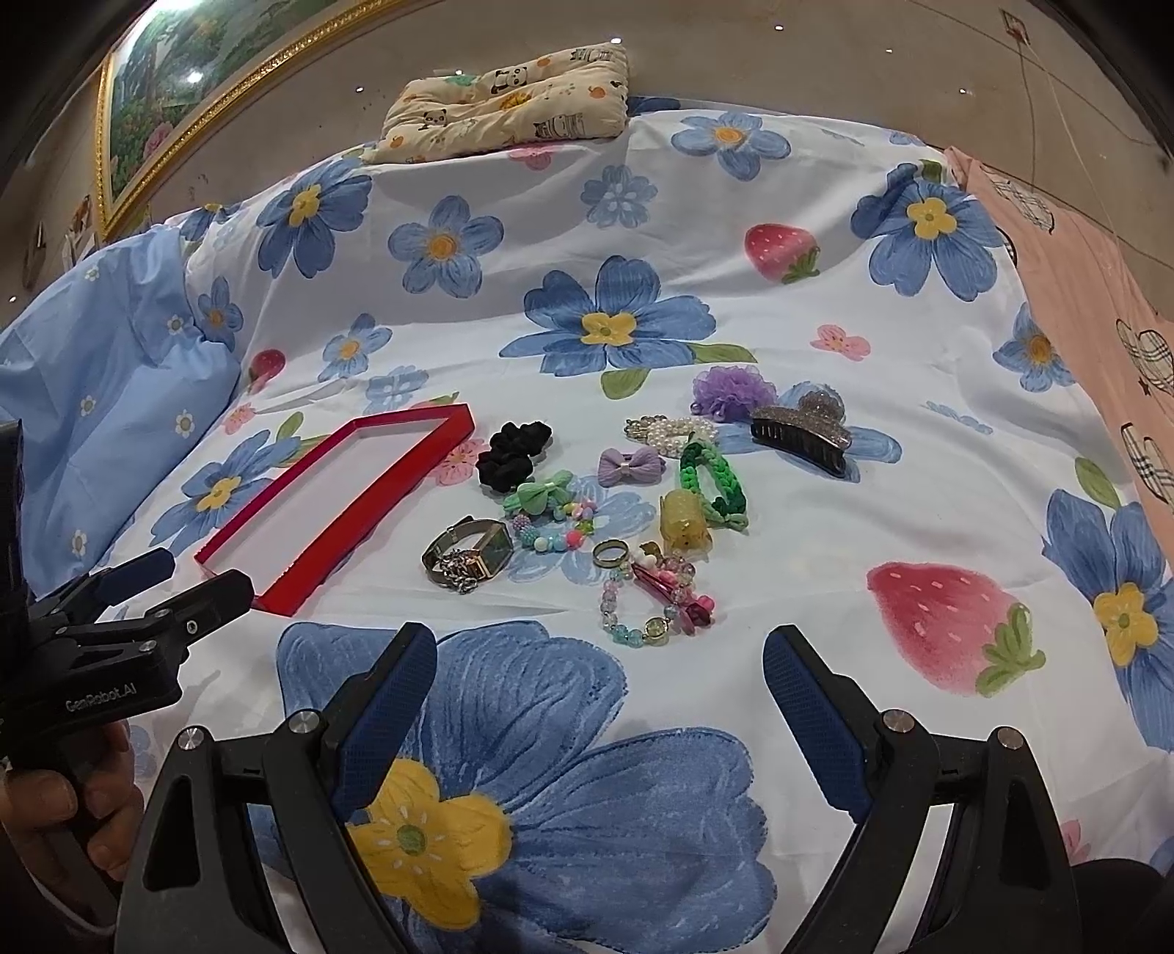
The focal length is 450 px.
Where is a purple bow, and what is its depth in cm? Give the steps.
Location: (630, 466)
Opposite edges: (597, 468), (666, 465)
Size in the image = sqrt((666 - 597)**2 + (468 - 465)**2) = 69 px
True size ~ 5.4 cm
Distance from the camera = focal length * true size / size in the image = 450 * 5.4 / 69 = 35.2 cm
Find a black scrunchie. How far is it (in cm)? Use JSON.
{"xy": [511, 456], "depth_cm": 36.4}
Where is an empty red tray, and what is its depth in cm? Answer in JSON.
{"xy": [412, 456], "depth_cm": 38.5}
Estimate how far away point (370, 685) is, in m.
0.082
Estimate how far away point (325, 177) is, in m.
0.520
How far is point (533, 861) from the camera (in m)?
0.135
